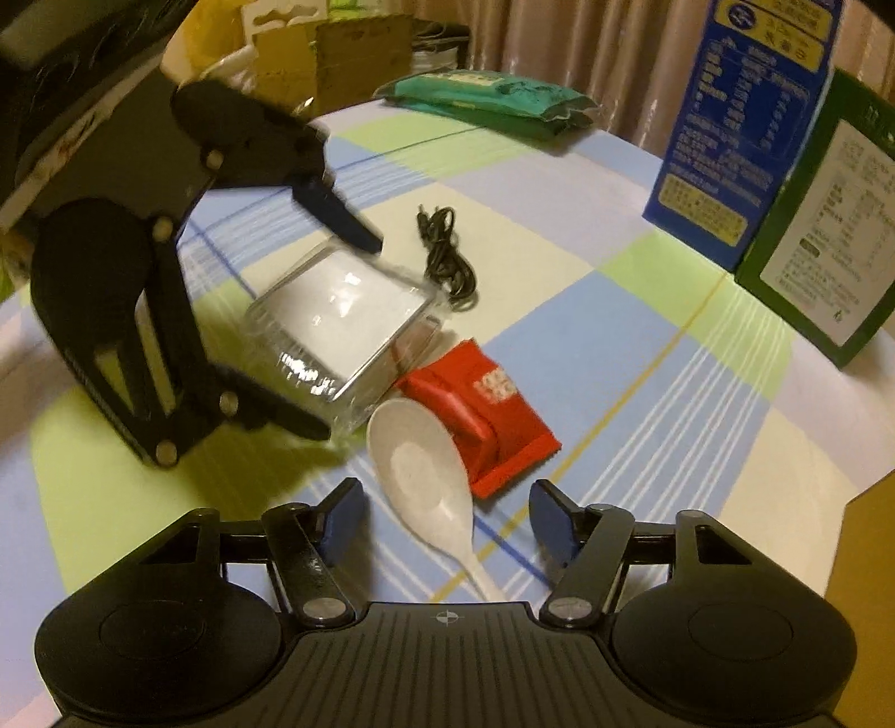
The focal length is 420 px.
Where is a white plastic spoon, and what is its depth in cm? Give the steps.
Location: (418, 463)
Opposite edges: (401, 519), (469, 491)
Apparent size = √((469 - 401)² + (519 - 491)²) = 74 px
True size ≈ 2.9 cm
Depth = focal length × true size / apparent size = 420 × 2.9 / 74 = 16.5 cm
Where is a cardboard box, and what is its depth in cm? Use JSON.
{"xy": [753, 122], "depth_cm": 18.6}
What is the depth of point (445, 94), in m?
0.378
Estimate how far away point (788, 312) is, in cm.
24.3
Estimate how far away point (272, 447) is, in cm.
17.5
